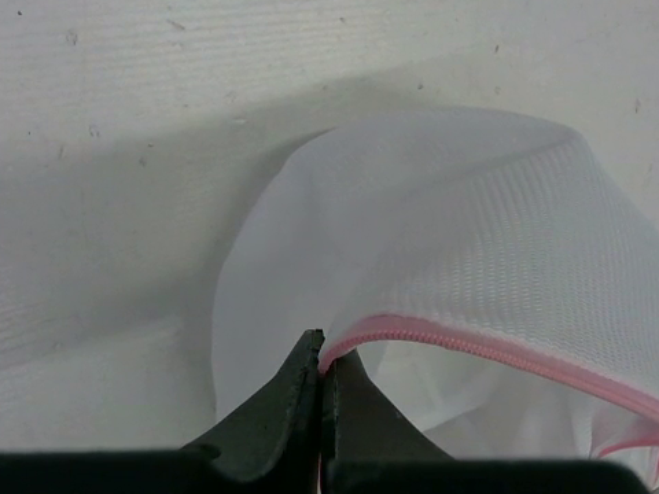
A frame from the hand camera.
In three-dimensional space, how far apart are the spot at 203,177 and the spot at 201,362? I need it in m. No need to be exact. Answer in a sentence.
=> The Euclidean distance from the spot at 203,177 to the spot at 201,362 measures 0.07 metres.
How far away does the spot at 201,362 sit from the point where this was shot? I need it in m. No need to be exact. Answer in a sentence.
=> The camera sees the spot at 201,362 at a depth of 0.22 metres.
How much farther off is the spot at 415,95 than the spot at 179,28? I need it in m. No need to be exact. Answer in a sentence.
=> The depth gap between the spot at 179,28 and the farther spot at 415,95 is 0.04 metres.
what depth is the spot at 191,339 at
I need it in m. No need to be exact. Answer in a sentence.
=> From the lens, the spot at 191,339 is about 0.22 metres away.
What is the distance between the camera and the spot at 563,56? I need it in m. No need to be exact. Answer in a sentence.
=> The z-distance from the camera to the spot at 563,56 is 0.26 metres.
Where along the depth axis is the spot at 203,177, counting from the camera? I need it in m. No need to be exact. Answer in a sentence.
=> The range from the camera to the spot at 203,177 is 0.20 metres.
Depth to the spot at 24,29, please. I need it in m. No need to be exact. Answer in a sentence.
=> Judging by eye, the spot at 24,29 is 0.18 metres from the camera.
